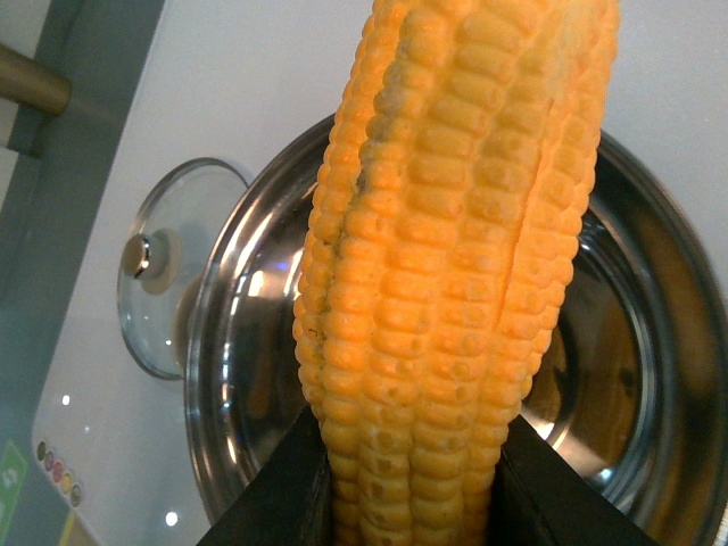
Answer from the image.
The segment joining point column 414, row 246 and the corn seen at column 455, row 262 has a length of 6 millimeters.
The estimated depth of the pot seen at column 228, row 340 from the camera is 265 millimeters.
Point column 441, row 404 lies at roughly 68 millimeters from the camera.
